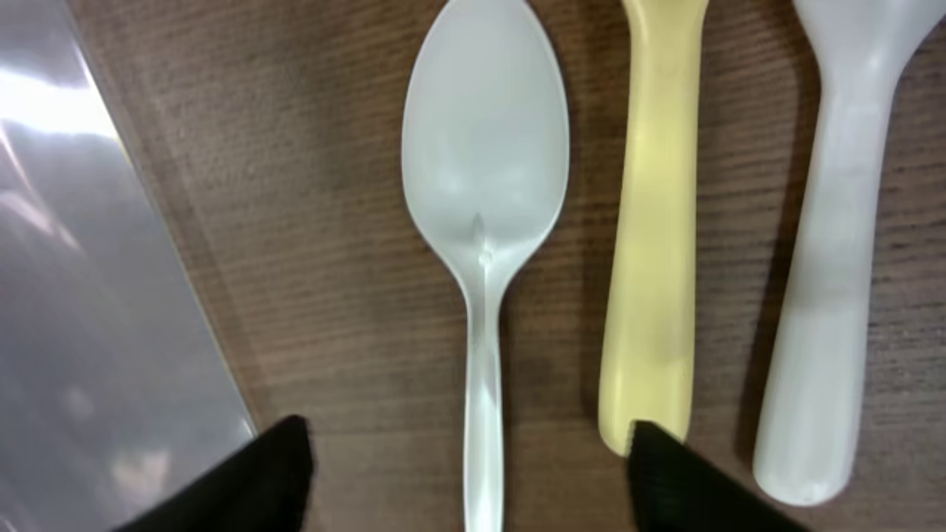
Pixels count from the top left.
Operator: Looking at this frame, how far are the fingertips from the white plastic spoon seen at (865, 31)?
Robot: 10.5 centimeters
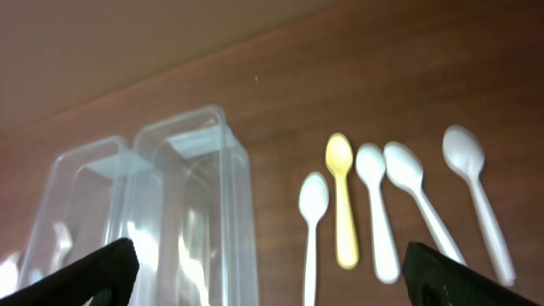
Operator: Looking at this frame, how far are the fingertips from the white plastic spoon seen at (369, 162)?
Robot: 27.3 centimeters
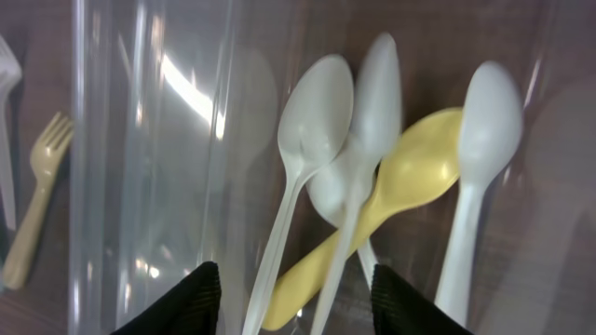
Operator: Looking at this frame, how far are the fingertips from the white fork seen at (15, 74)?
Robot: 26.4 centimeters
